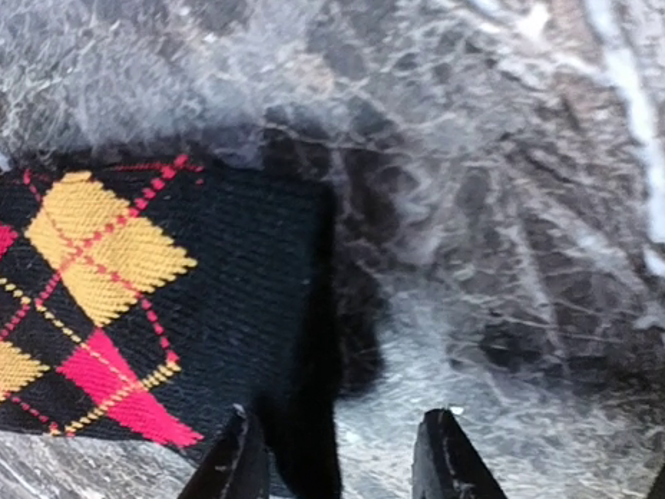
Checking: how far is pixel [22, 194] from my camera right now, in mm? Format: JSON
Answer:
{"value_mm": 114}
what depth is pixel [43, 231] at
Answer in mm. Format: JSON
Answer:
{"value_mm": 112}
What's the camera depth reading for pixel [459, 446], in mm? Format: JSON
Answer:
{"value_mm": 74}
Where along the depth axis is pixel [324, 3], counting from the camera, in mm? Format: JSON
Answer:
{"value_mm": 85}
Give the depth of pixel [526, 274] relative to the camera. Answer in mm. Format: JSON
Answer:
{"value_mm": 93}
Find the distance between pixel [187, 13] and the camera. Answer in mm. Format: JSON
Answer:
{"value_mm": 93}
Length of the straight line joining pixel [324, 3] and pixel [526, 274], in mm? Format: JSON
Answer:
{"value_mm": 66}
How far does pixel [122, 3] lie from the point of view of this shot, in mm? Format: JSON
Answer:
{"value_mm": 96}
